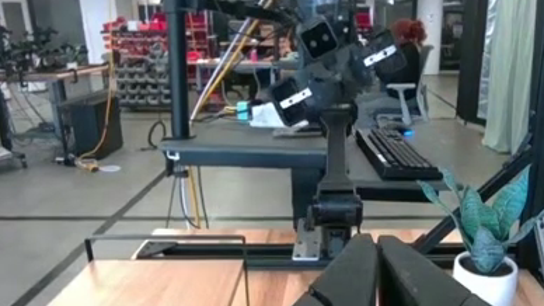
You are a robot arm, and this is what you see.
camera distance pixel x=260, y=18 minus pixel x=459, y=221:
0.65 m
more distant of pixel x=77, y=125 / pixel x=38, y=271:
pixel x=77, y=125
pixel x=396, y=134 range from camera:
1.52 m
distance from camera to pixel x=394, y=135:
1.50 m
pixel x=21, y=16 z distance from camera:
5.25 m
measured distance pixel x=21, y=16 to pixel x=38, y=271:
3.70 m
